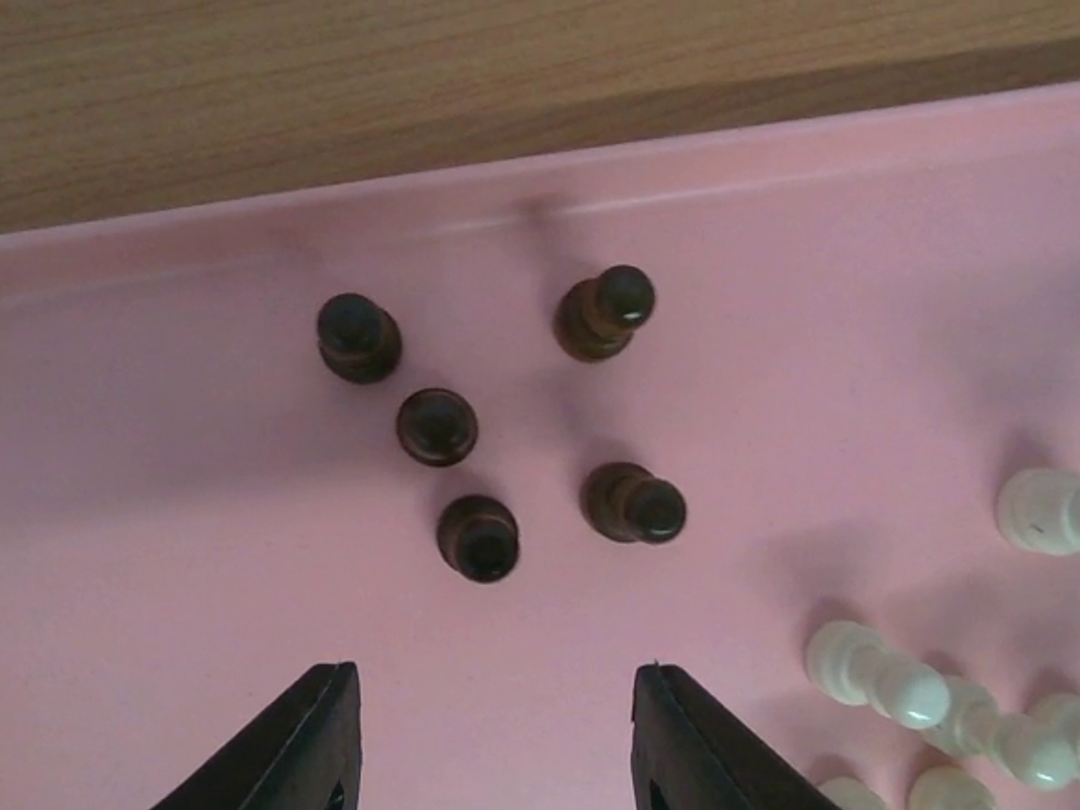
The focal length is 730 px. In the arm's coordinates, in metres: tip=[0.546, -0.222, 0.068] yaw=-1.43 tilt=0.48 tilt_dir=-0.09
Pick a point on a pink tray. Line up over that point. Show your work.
Pink tray: pixel (171, 518)
Going straight down, the gripper lands at: (470, 630)
Gap right in the picture ~ -0.058 m
Gap up in the picture ~ 0.021 m
Picture right, in the arm's axes = (cos(yaw), sin(yaw)) = (cos(-1.43), sin(-1.43)) = (0.140, -0.990)
Picture up, in the arm's axes = (-sin(yaw), cos(yaw)) = (0.990, 0.140)
Move = gap right * picture right + gap up * picture up = -0.058 * (0.140, -0.990) + 0.021 * (0.990, 0.140) = (0.013, 0.060) m
Target = tip + move = (0.546, -0.222) + (0.013, 0.060) = (0.559, -0.162) m
Distance to move = sqrt(0.013**2 + 0.060**2) = 0.061 m
Lined up before the move (within 0.02 m)? 0.061 >= 0.02, so no
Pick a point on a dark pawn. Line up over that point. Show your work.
Dark pawn: pixel (601, 313)
Going straight down, the gripper lands at: (470, 630)
Gap right in the picture ~ 0.019 m
Gap up in the picture ~ 0.058 m
Picture right, in the arm's axes = (cos(yaw), sin(yaw)) = (cos(-1.43), sin(-1.43)) = (0.140, -0.990)
Picture up, in the arm's axes = (-sin(yaw), cos(yaw)) = (0.990, 0.140)
Move = gap right * picture right + gap up * picture up = 0.019 * (0.140, -0.990) + 0.058 * (0.990, 0.140) = (0.060, -0.011) m
Target = tip + move = (0.546, -0.222) + (0.060, -0.011) = (0.606, -0.233) m
Distance to move = sqrt(0.060**2 + (-0.011)**2) = 0.061 m
Lined up before the move (within 0.02 m)? 0.061 >= 0.02, so no
